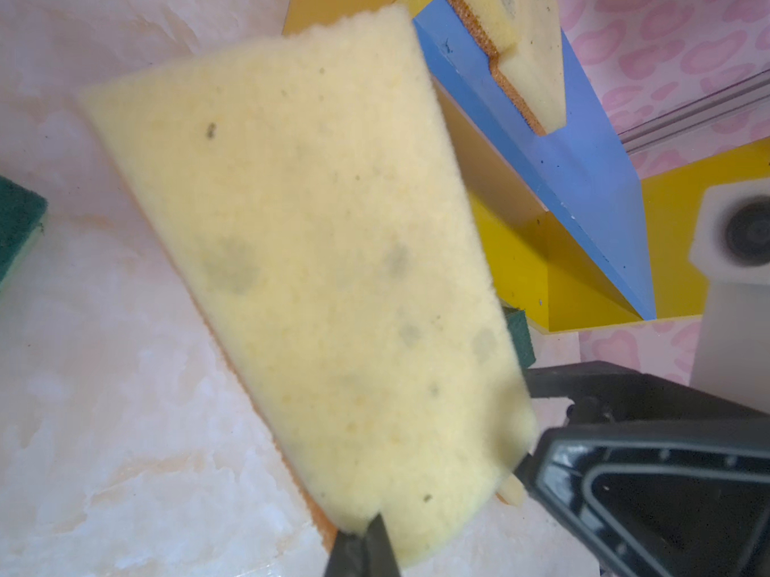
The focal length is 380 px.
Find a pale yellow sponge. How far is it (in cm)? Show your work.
Pixel: (317, 272)
Edge pixels: (241, 43), (407, 566)
Span in pixels = √((407 − 241)² + (566 − 43)²) = 549 px
Real span ≈ 11.1 cm
Distance = focal length × real span / span in pixels = 380 × 11.1 / 549 = 7.7 cm
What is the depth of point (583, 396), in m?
0.151
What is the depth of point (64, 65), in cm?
21.1
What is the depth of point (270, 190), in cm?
7.2
